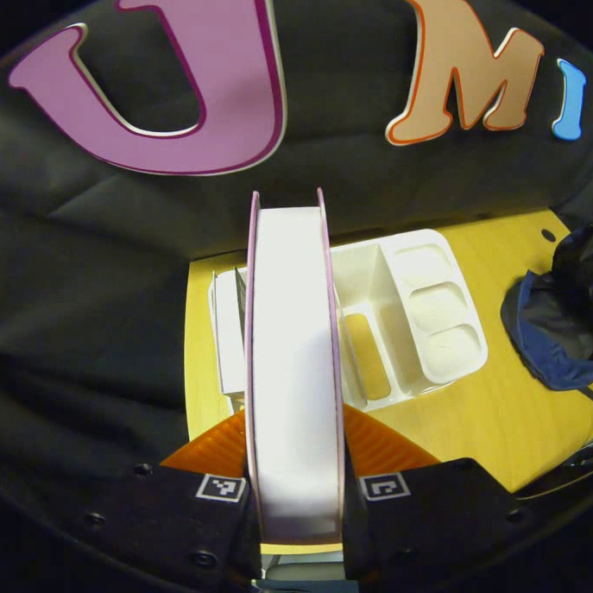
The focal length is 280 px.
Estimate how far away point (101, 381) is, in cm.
47.4
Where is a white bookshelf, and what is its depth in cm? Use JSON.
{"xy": [389, 317], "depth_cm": 40.0}
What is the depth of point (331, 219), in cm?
45.7
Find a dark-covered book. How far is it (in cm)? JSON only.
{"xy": [230, 337], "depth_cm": 25.9}
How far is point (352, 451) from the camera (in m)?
0.087
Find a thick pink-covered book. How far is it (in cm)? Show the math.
Location: (293, 360)
Edges: (247, 373), (339, 368)
Span in the image = sqrt((339 - 247)^2 + (373 - 368)^2) = 92 px
Physical span ≈ 3.7 cm
Distance = focal length * physical span / span in the image = 280 * 3.7 / 92 = 11.3 cm
